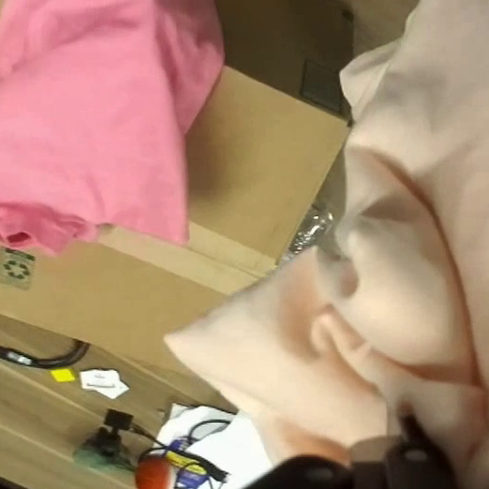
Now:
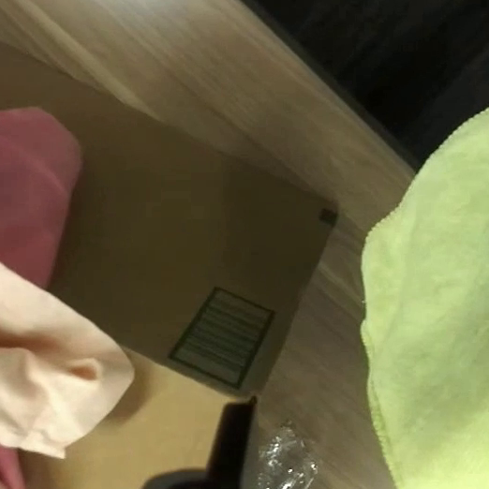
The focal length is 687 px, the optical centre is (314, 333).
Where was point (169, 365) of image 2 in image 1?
[302, 100]
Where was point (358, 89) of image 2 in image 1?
out of view
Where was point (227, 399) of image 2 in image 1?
[338, 120]
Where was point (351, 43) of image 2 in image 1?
out of view
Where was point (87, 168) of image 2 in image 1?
out of view
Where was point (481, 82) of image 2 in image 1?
out of view
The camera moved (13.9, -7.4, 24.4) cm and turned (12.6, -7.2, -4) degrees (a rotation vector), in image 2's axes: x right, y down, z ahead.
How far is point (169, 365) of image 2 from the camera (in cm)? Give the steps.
Same point in image 1: (302, 100)
Lens distortion: small
Without the rotation = (302, 100) rotated by (-12.6, 7.2, 4) degrees = (398, 261)
Disparity in x = 398 - 169 = 229 px
Pixels from centre = 398 - 314 = 84 px
Depth = (focal length × move right - pixels from centre × move ahead) / disparity = (687 × 13.9 - 84 × 24.4) / 229 = (9549.3 - 2049.6) / 229 = 7499.7 / 229 = 32.7 cm
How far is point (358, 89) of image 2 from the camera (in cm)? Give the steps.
Same point in image 1: out of view, so can't triangulate
Estimated depth ≈ 120.0 cm
